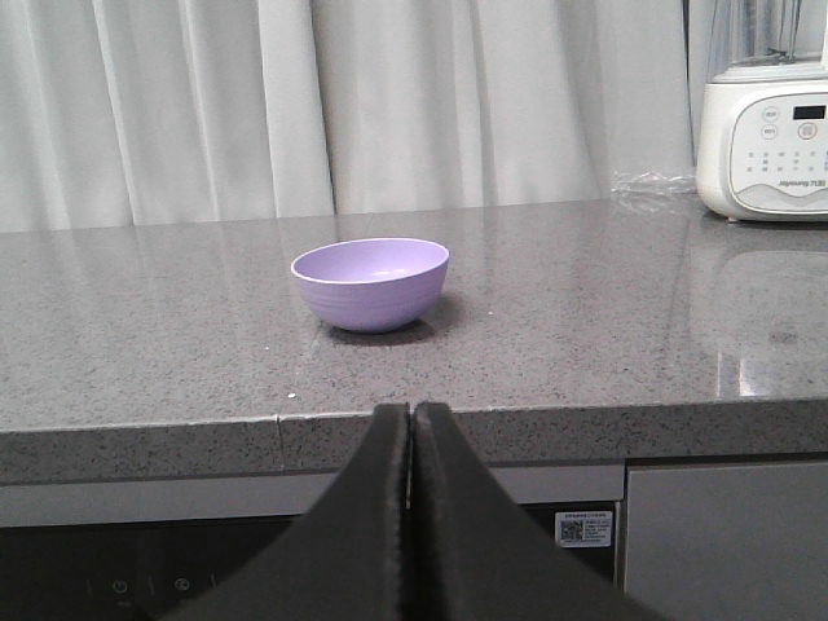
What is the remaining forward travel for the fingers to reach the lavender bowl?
About 34 centimeters.
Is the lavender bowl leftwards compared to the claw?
yes
